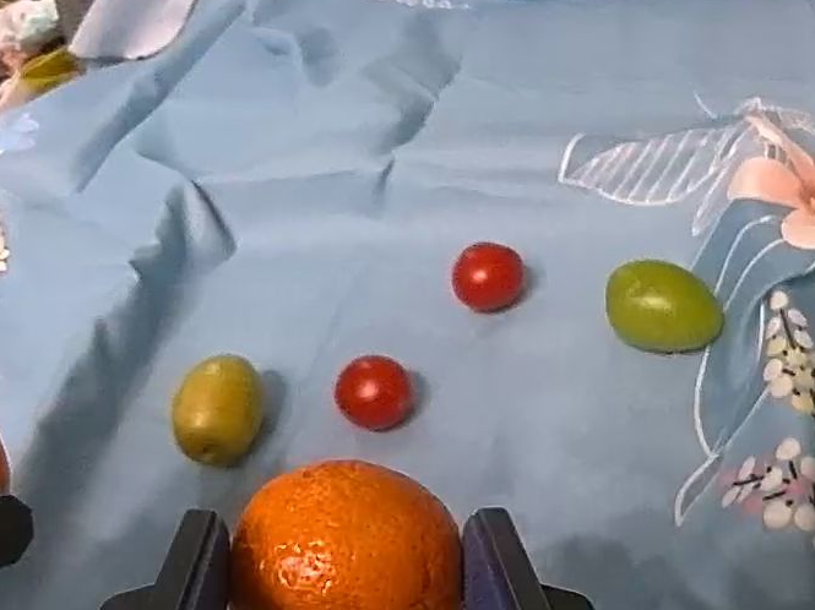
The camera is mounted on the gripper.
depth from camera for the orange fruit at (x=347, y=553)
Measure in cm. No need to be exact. Somewhere near 11 centimetres.
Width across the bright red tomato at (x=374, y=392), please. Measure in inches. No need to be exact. Around 1 inch across.
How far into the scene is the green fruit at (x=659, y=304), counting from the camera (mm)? 253 millimetres or so.
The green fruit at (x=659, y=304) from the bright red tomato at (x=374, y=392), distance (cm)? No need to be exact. Best guess: 11 centimetres.
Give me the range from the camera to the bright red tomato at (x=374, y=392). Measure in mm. Around 269 millimetres.
